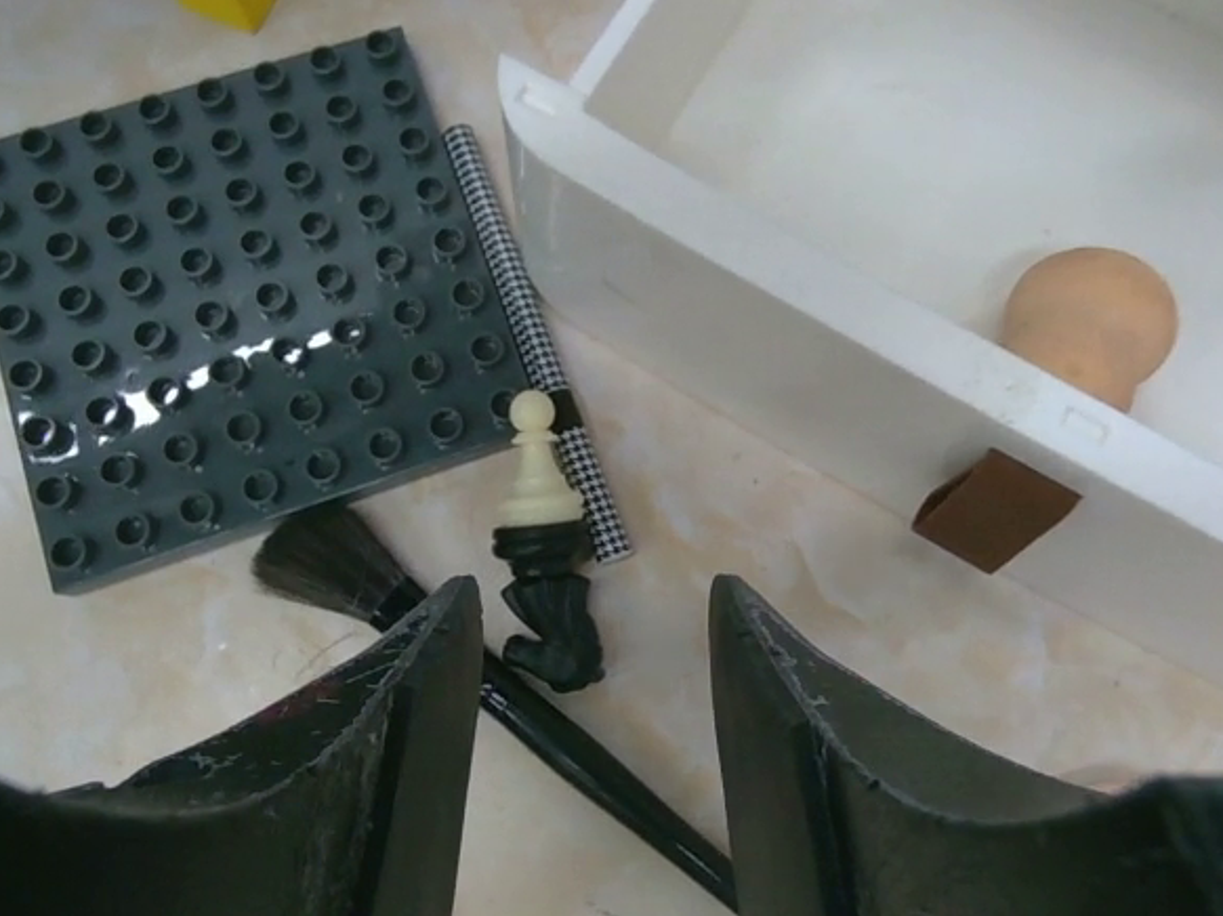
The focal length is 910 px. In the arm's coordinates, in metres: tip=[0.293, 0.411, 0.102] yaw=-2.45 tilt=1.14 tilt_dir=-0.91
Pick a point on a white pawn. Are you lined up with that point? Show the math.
White pawn: at (534, 456)
Where the gripper would land if lowered vertically: (583, 638)
Gap right in the picture ≈ -0.013 m
Gap up in the picture ≈ 0.043 m
Picture right, in the arm's axes = (cos(yaw), sin(yaw)) = (cos(-2.45), sin(-2.45)) = (-0.770, -0.638)
Picture up, in the arm's axes = (-sin(yaw), cos(yaw)) = (0.638, -0.770)
Move = gap right * picture right + gap up * picture up = -0.013 * (-0.770, -0.638) + 0.043 * (0.638, -0.770) = (0.037, -0.025) m
Target = tip + move = (0.293, 0.411) + (0.037, -0.025) = (0.330, 0.386) m
Distance to move = sqrt(0.037^2 + (-0.025)^2) = 0.045 m
Lined up (within 0.02 m)? 0.045 >= 0.02, so no
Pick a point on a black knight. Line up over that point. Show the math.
Black knight: at (553, 618)
Where the gripper would land if lowered vertically: (583, 638)
Gap right in the picture ≈ -0.008 m
Gap up in the picture ≈ 0.005 m
Picture right, in the arm's axes = (cos(yaw), sin(yaw)) = (cos(-2.45), sin(-2.45)) = (-0.770, -0.638)
Picture up, in the arm's axes = (-sin(yaw), cos(yaw)) = (0.638, -0.770)
Move = gap right * picture right + gap up * picture up = -0.008 * (-0.770, -0.638) + 0.005 * (0.638, -0.770) = (0.009, 0.001) m
Target = tip + move = (0.293, 0.411) + (0.009, 0.001) = (0.302, 0.412) m
Distance to move = sqrt(0.009^2 + 0.001^2) = 0.009 m
Lined up before moving (within 0.02 m)? 0.009 < 0.02, so yes
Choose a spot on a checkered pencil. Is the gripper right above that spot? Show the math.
Checkered pencil: at (539, 341)
Where the gripper would land if lowered vertically: (583, 638)
Gap right in the picture ≈ -0.012 m
Gap up in the picture ≈ 0.078 m
Picture right, in the arm's axes = (cos(yaw), sin(yaw)) = (cos(-2.45), sin(-2.45)) = (-0.770, -0.638)
Picture up, in the arm's axes = (-sin(yaw), cos(yaw)) = (0.638, -0.770)
Move = gap right * picture right + gap up * picture up = -0.012 * (-0.770, -0.638) + 0.078 * (0.638, -0.770) = (0.059, -0.052) m
Target = tip + move = (0.293, 0.411) + (0.059, -0.052) = (0.352, 0.359) m
Distance to move = sqrt(0.059^2 + (-0.052)^2) = 0.079 m
Lined up (within 0.02 m)? 0.079 >= 0.02, so no
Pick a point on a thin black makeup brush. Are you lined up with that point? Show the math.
Thin black makeup brush: at (581, 744)
Where the gripper would land if lowered vertically: (583, 638)
Gap right in the picture ≈ -0.001 m
Gap up in the picture ≈ -0.024 m
Picture right, in the arm's axes = (cos(yaw), sin(yaw)) = (cos(-2.45), sin(-2.45)) = (-0.770, -0.638)
Picture up, in the arm's axes = (-sin(yaw), cos(yaw)) = (0.638, -0.770)
Move = gap right * picture right + gap up * picture up = -0.001 * (-0.770, -0.638) + (-0.024) * (0.638, -0.770) = (-0.015, 0.019) m
Target = tip + move = (0.293, 0.411) + (-0.015, 0.019) = (0.278, 0.430) m
Distance to move = sqrt((-0.015)^2 + 0.019^2) = 0.024 m
Lined up (within 0.02 m)? 0.024 >= 0.02, so no
